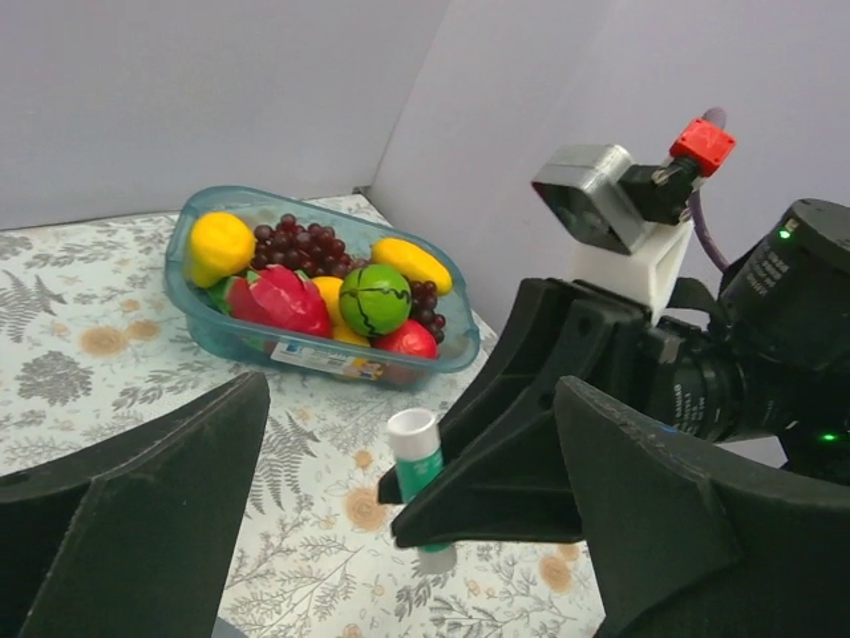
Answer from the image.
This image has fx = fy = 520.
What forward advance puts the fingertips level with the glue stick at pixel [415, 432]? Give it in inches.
Approx. 0.6 in

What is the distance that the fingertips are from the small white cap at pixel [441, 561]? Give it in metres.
Approx. 0.113 m

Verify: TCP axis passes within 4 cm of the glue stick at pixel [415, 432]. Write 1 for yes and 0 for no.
0

